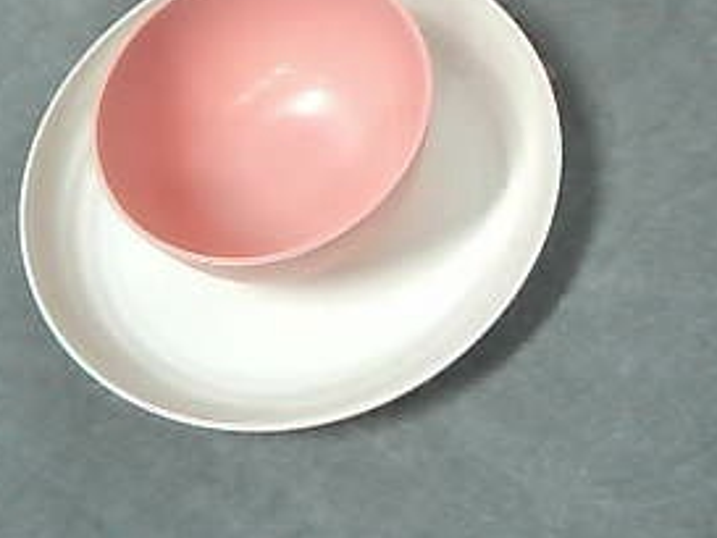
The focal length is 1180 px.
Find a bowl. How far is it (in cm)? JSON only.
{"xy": [266, 106], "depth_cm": 45.7}
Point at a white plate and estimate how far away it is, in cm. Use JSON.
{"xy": [313, 342], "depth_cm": 42.3}
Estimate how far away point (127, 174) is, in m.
0.43
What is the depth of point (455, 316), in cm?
41.4
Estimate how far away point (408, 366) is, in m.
0.41
